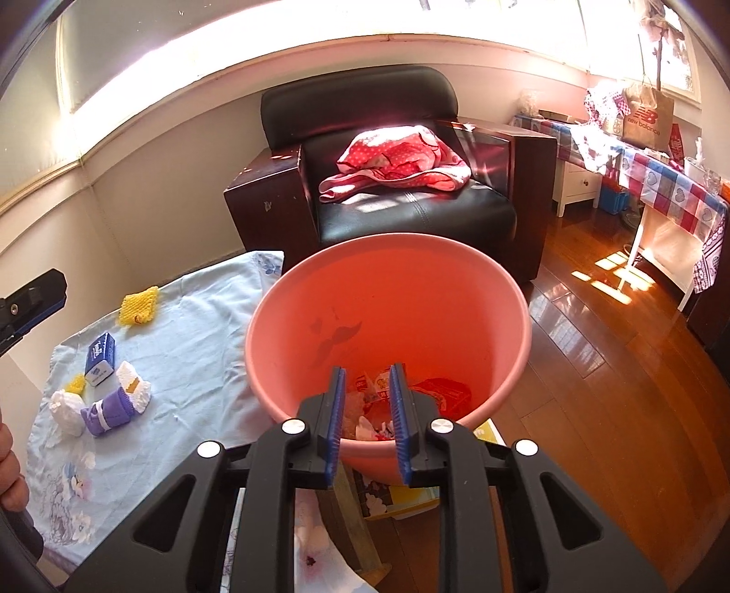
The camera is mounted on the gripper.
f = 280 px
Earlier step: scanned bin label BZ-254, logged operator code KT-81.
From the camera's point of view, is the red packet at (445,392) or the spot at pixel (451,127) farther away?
Of the pair the spot at pixel (451,127) and the red packet at (445,392), the one farther out is the spot at pixel (451,127).
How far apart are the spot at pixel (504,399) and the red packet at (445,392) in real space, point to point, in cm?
Straight-line distance, the spot at pixel (504,399) to the red packet at (445,392): 22.4cm.
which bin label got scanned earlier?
The scanned bin label was BZ-254.
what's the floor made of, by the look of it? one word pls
Wood
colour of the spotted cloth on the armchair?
red with white spots
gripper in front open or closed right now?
The gripper is open.
